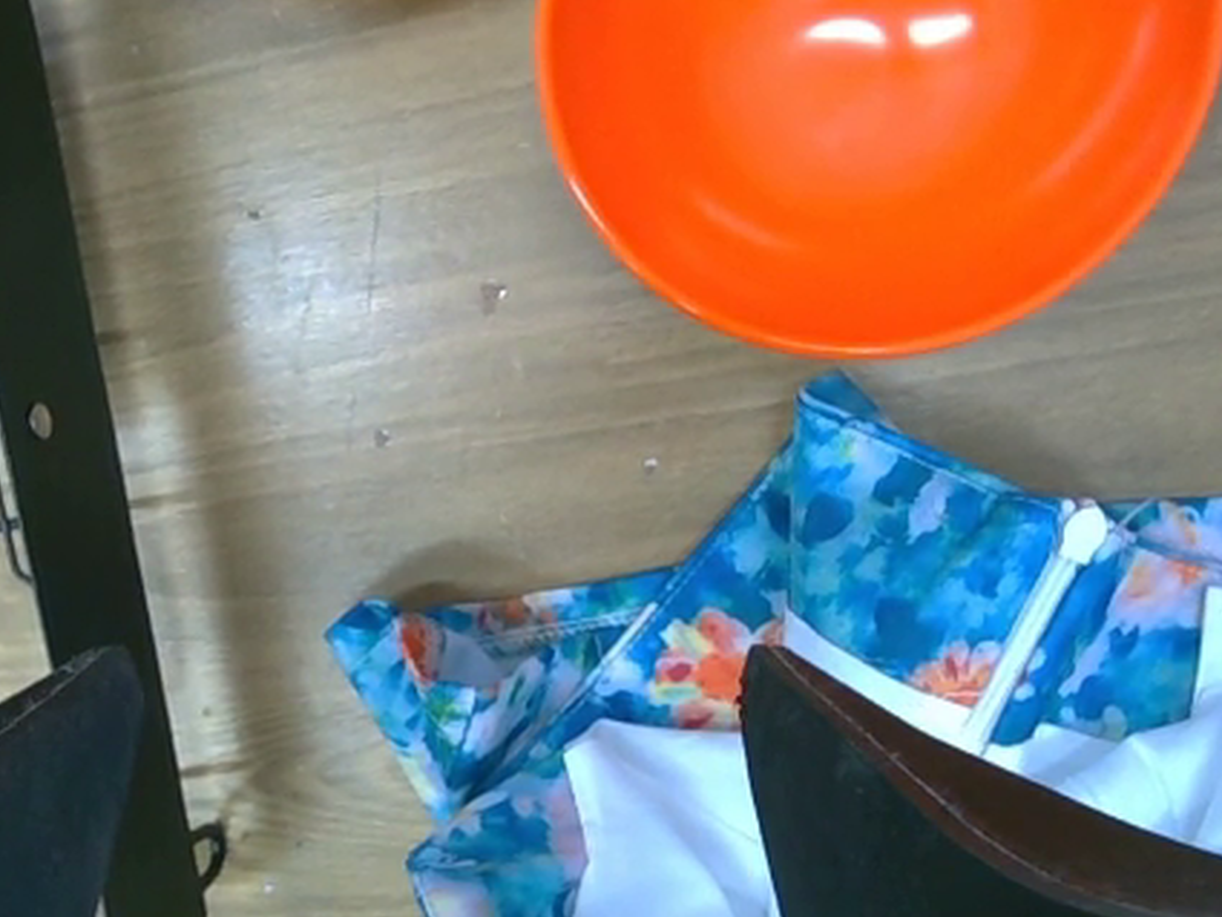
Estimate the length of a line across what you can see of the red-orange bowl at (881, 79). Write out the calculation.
Real size ≈ 11.0 cm
Opposite edges: (541, 94), (1211, 94)
Size in pixels = 1211 − 541 = 670 px
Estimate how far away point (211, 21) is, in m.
0.29
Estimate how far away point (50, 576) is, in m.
0.26
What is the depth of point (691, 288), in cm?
20.2
